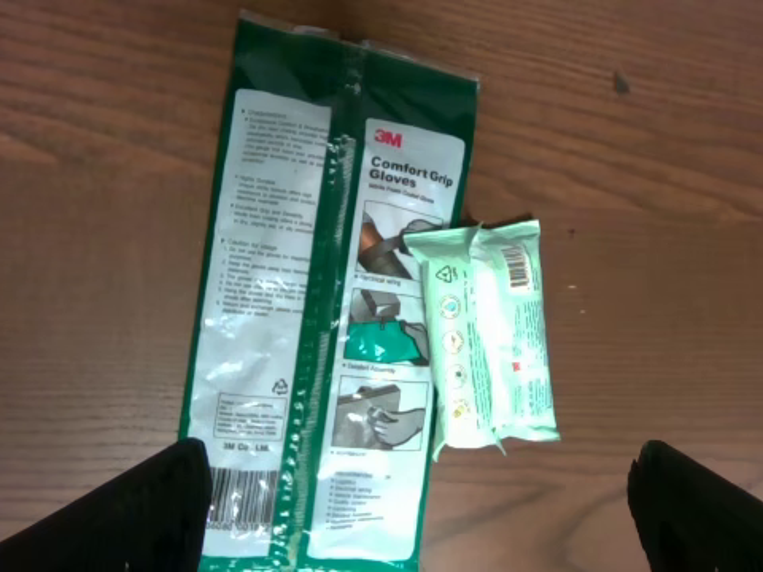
Left or right: which way must the jaws travel to line up with the green glove packet @ (x=286, y=286)?
Answer:
Left.
Tell me how much farther the gripper must advance to line up with the green glove packet @ (x=286, y=286).
Answer:
Around 174 mm to go.
